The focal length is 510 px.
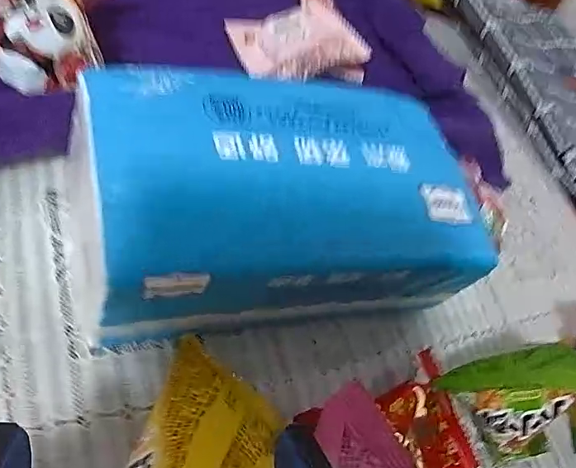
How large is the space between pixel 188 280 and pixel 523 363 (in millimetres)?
137

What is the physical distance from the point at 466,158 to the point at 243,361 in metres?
0.197

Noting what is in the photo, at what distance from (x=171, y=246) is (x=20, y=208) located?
0.294 feet

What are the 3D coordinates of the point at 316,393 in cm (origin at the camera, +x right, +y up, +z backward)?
(1.3, -6.1, -19.2)

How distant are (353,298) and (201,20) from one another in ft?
0.674

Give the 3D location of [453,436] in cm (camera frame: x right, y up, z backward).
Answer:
(7.0, -7.7, -18.6)

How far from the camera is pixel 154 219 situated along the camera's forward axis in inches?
5.39

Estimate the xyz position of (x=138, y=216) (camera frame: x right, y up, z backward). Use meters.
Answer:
(-0.041, 0.005, -0.136)

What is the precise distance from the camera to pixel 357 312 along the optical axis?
20.7cm

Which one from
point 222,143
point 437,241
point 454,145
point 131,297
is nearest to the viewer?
point 131,297

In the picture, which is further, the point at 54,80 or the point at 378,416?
the point at 54,80

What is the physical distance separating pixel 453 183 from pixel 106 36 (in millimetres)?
195

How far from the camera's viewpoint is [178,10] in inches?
11.66

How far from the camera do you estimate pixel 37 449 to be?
13.9cm

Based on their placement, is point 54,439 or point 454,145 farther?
point 454,145

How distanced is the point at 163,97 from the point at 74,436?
0.384 feet

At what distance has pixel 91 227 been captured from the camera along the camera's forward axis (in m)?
0.142

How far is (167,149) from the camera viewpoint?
0.149 m

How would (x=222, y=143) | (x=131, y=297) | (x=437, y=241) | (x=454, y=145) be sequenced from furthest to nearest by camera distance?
(x=454, y=145), (x=437, y=241), (x=222, y=143), (x=131, y=297)

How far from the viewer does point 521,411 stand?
0.183m

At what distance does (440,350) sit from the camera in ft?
0.761

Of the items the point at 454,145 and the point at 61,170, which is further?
the point at 454,145

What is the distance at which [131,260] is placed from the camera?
0.424 feet
